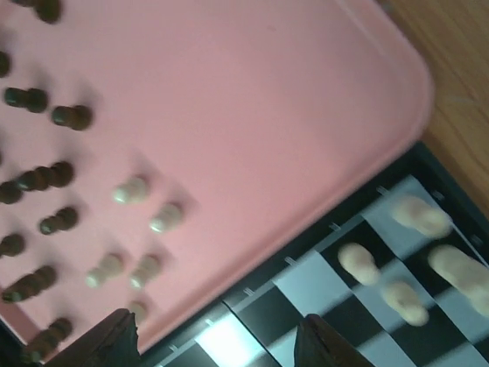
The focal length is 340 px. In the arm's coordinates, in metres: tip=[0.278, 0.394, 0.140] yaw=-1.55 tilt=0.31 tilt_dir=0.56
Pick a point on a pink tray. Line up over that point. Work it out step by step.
Pink tray: pixel (256, 109)
Spot straight below the gripper: (253, 229)
Error right in the image ~ 0.000 m
Error up in the image ~ 0.072 m
Image right, in the arm's axes = (cos(yaw), sin(yaw)) = (cos(-1.55), sin(-1.55)) = (0.021, -1.000)
Image up, in the arm's axes = (-sin(yaw), cos(yaw)) = (1.000, 0.021)
Move = error right * image right + error up * image up = 0.000 * (0.021, -1.000) + 0.072 * (1.000, 0.021) = (0.072, 0.002) m
Goal = tip + move = (0.278, 0.394) + (0.072, 0.002) = (0.350, 0.396) m
Length of the move = sqrt(0.072**2 + 0.002**2) = 0.072 m
Already lined up (within 0.02 m)? 0.072 >= 0.02, so no
